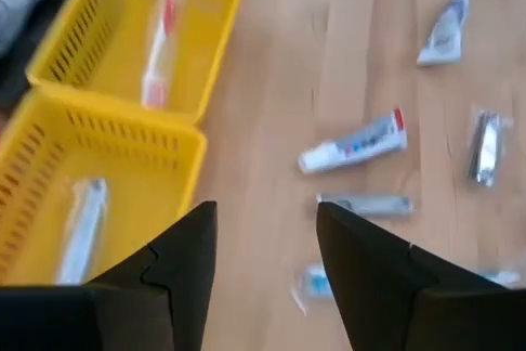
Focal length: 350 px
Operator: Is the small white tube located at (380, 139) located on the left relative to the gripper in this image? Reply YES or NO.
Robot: NO
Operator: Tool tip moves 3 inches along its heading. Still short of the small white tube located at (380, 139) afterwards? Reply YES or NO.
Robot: YES
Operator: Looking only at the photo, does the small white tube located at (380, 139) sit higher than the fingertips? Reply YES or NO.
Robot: YES
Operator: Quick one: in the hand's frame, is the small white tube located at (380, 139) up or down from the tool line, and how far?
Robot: 0.9 inches down
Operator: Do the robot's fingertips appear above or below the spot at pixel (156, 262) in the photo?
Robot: above
